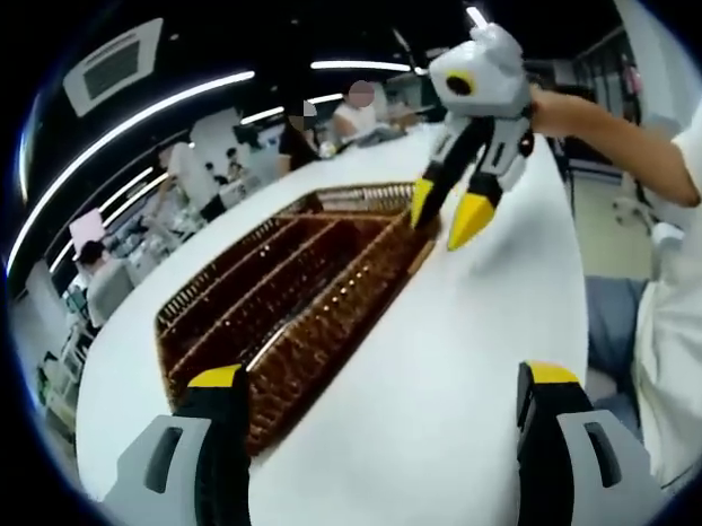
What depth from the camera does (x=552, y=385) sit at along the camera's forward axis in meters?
0.058

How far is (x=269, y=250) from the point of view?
1.077 feet

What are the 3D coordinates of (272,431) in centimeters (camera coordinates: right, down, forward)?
(-6.3, 12.7, 14.1)

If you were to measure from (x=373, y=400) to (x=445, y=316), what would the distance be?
87mm

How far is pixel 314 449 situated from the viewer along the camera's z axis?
12.1cm

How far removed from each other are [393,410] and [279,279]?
18.4 cm

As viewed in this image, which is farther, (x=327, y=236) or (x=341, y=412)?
(x=327, y=236)

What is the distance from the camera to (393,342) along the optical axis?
6.94 inches

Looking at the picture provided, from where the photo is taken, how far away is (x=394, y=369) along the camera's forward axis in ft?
0.513

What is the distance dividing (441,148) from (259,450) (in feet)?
0.983

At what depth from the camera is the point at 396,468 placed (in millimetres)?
98

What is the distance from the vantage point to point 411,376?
0.147 metres

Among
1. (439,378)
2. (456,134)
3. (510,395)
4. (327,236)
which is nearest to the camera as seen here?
(510,395)

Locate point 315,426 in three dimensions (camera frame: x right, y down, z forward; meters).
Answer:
(-0.027, 0.112, 0.136)

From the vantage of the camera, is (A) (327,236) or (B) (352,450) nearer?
(B) (352,450)

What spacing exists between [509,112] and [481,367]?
191mm

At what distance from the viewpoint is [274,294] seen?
0.843 feet

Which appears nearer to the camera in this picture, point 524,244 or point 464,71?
point 464,71

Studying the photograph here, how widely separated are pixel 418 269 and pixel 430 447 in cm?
17.5

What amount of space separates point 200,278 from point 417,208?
0.325 m

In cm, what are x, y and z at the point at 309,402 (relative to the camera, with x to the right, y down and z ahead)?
(-3.3, 10.4, 15.6)

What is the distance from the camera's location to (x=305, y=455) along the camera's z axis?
118 millimetres

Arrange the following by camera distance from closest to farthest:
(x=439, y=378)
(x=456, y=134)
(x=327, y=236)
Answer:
(x=439, y=378)
(x=456, y=134)
(x=327, y=236)
